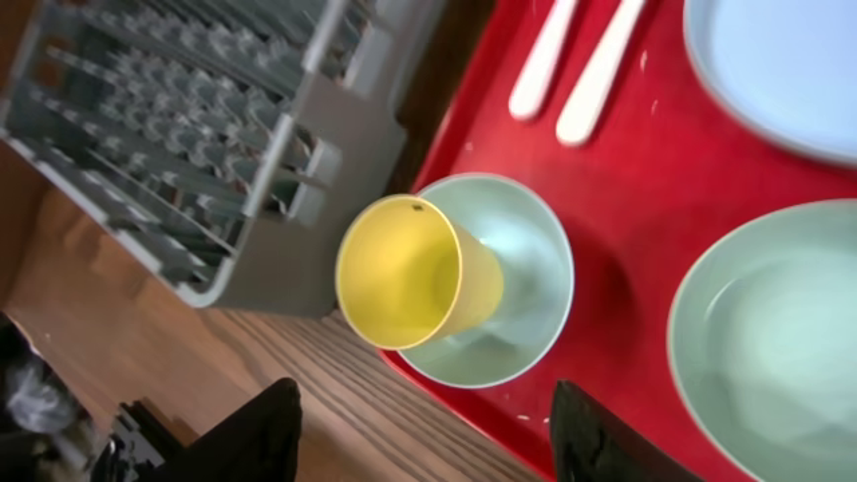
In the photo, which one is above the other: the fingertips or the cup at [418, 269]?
the cup at [418, 269]
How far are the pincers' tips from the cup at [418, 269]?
18.6 cm
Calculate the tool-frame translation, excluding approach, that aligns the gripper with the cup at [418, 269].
0.5 cm left and 6.3 cm down
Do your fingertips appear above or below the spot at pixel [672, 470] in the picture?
above
